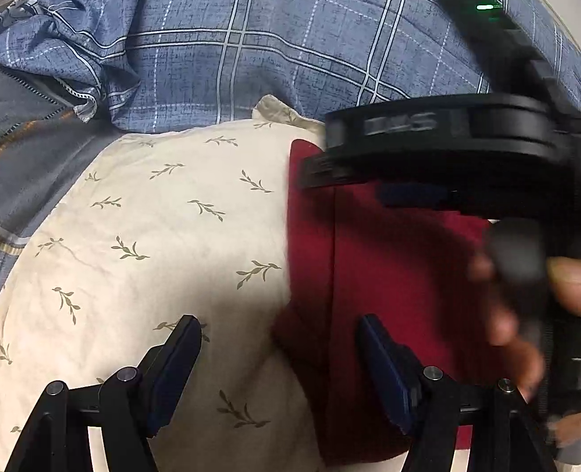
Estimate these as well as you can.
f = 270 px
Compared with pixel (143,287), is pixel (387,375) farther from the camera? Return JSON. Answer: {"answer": false}
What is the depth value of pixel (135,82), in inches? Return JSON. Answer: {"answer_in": 9.7}
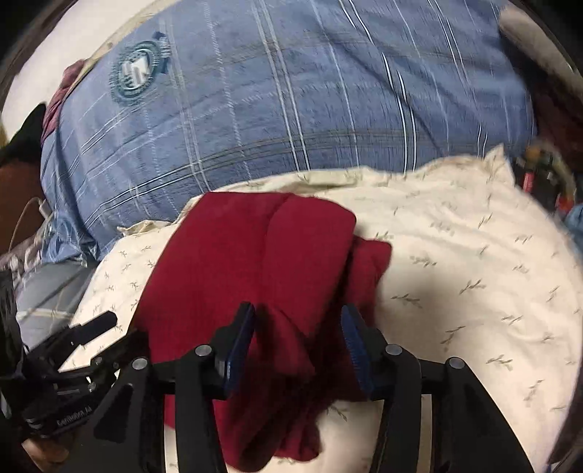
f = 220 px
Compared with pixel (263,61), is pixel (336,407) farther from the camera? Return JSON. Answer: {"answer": false}
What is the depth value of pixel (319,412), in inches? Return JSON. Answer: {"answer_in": 4.6}
